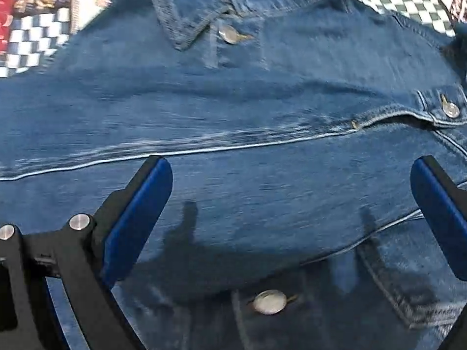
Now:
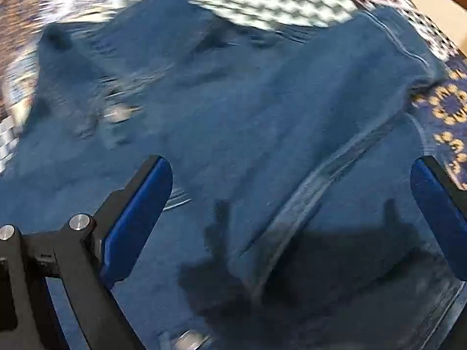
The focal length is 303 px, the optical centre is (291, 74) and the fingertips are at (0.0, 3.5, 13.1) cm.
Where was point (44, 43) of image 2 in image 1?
out of view
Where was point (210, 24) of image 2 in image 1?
out of view
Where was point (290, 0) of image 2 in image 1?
out of view
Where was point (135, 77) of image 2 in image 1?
[252, 7]
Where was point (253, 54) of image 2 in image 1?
[369, 27]
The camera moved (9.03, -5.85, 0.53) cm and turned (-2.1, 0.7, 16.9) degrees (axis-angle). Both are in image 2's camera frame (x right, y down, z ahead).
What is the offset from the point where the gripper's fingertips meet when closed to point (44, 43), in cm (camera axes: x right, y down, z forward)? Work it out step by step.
In image 1: out of view, so can't triangulate
Estimated depth ≈ 21.4 cm
Right of the camera ≈ -23.3 cm
Down from the camera ≈ -2.9 cm
From the fingertips = (right, down, depth) - fingertips = (-23.3, -2.9, 21.4) - (0.0, 3.5, 13.1) = (-23.3, -6.4, 8.3) cm
Between the fingers? no
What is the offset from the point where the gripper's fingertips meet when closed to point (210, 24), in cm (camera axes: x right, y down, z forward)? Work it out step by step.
In image 1: out of view, so can't triangulate
Estimated depth ≈ 28.0 cm
Right of the camera ≈ -7.8 cm
Down from the camera ≈ -4.8 cm
From the fingertips = (right, down, depth) - fingertips = (-7.8, -4.8, 28.0) - (0.0, 3.5, 13.1) = (-7.8, -8.3, 14.9) cm
Between the fingers? no
